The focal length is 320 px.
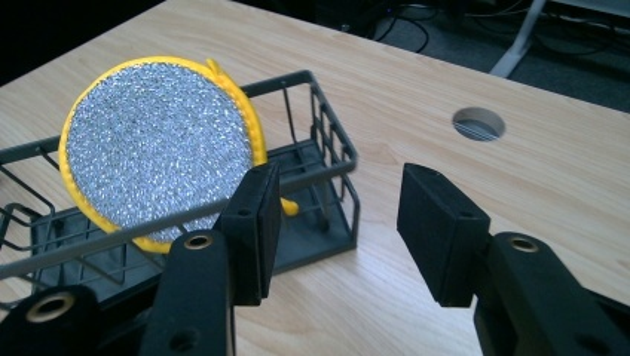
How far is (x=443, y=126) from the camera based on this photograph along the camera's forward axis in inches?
12.78

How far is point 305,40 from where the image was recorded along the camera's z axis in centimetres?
44.4

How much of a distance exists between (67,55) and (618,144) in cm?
67.6

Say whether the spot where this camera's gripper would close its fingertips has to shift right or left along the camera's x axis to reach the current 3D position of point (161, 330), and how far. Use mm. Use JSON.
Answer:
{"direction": "left", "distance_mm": 31}

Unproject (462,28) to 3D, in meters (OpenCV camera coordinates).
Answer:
(0.771, -0.775, 1.668)

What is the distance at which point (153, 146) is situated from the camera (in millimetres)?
190

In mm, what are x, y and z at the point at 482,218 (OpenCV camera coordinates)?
(37, 9, 71)

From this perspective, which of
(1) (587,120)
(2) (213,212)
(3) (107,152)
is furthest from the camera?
(1) (587,120)

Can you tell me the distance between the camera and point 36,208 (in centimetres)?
30.1

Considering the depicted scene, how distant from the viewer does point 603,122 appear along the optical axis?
0.311 meters

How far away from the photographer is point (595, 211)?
254mm

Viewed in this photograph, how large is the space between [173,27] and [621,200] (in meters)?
0.579

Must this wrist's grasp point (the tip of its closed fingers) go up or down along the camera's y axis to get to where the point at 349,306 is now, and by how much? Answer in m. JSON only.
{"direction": "down", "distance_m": 0.083}

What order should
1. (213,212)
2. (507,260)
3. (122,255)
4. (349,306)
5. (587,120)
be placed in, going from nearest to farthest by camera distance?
(507,260) → (213,212) → (349,306) → (122,255) → (587,120)

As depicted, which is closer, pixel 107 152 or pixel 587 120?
pixel 107 152

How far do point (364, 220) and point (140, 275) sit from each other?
17.8cm

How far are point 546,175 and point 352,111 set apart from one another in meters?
0.188

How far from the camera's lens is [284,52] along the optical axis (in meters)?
0.428

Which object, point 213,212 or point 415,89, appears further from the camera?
point 415,89

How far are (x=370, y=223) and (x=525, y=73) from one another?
1.559 meters

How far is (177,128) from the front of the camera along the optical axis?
0.191m

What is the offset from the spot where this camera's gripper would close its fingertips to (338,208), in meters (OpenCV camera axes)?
(0.009, 0.017, 0.137)

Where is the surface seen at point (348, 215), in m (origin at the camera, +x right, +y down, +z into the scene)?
(0.028, 0.032, 0.269)

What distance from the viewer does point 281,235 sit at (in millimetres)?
247

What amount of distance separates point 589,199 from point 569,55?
1.668 meters

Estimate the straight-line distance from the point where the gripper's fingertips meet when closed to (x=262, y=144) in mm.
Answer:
100

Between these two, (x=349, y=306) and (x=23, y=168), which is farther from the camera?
(x=23, y=168)
